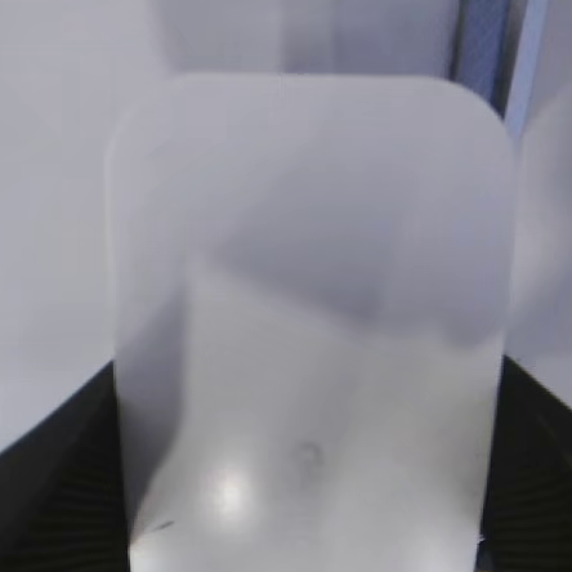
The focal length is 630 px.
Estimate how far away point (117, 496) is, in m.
0.10
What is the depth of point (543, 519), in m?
0.09
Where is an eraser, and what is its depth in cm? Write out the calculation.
Position in the image: (309, 335)
Opposite edges: (117, 332), (504, 332)
Apparent size = 504 - 117 = 387 px
Physical size ≈ 6.0 cm
Distance = focal length × physical size / apparent size = 630 × 6.0 / 387 = 9.8 cm
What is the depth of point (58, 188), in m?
0.17
